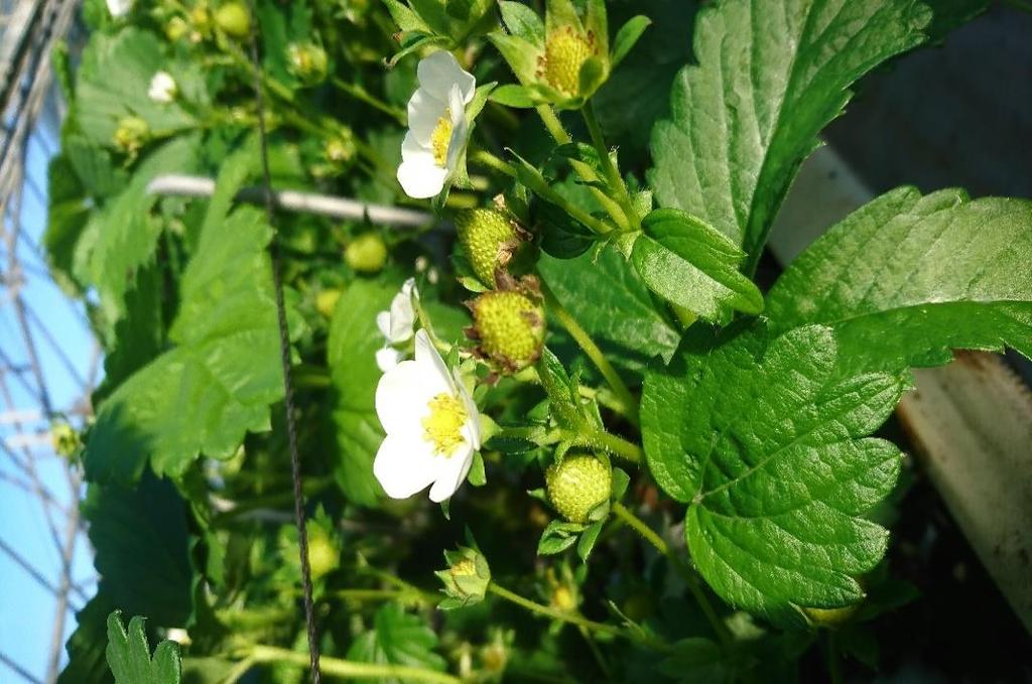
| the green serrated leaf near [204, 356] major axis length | 0.091 meters. |
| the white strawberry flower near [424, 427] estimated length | 0.031 meters. |
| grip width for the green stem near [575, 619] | 0.002 meters. |
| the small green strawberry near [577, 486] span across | 0.012 meters. |
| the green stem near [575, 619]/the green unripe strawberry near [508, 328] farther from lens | The green stem. |
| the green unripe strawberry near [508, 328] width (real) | 0.014 meters. |
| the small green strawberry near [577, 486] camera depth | 0.243 meters. |
